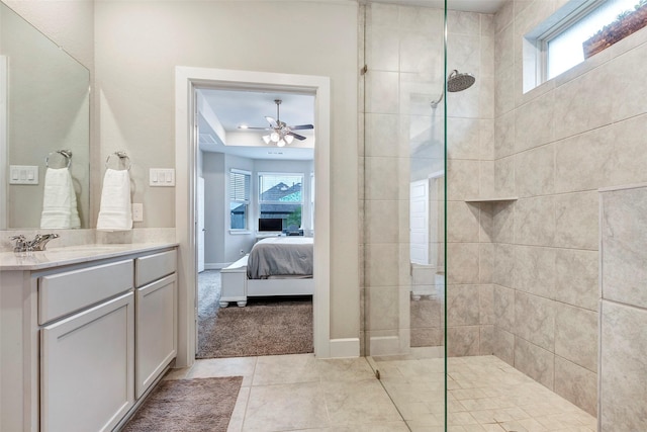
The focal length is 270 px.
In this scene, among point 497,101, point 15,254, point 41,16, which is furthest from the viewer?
point 497,101

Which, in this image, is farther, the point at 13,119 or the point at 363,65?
the point at 363,65

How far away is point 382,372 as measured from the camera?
1.67 m

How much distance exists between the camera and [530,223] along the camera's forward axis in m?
1.84

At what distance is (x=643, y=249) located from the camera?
53 cm

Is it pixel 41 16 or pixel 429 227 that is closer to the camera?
pixel 429 227

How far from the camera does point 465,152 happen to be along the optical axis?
215cm

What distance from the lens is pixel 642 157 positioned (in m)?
1.24

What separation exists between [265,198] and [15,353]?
5.88m

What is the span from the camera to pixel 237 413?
142 centimetres

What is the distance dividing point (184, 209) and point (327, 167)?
106 centimetres

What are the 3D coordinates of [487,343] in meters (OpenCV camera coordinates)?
(1.28, 0.99, 2.11)

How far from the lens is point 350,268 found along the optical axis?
81.0 inches

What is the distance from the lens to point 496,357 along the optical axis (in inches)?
81.6

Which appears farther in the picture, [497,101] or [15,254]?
[497,101]

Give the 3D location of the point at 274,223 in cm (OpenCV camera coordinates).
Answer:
(-116, 17, 639)

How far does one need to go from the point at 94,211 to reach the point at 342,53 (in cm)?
209

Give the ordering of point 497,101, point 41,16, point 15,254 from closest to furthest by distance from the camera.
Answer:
point 15,254, point 41,16, point 497,101

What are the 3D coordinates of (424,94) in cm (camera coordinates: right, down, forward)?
(45, -55, 122)

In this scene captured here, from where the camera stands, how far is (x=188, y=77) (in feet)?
6.21

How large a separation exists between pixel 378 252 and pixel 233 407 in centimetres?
122

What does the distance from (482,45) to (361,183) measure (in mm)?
1467

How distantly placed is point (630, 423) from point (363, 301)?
1561 millimetres
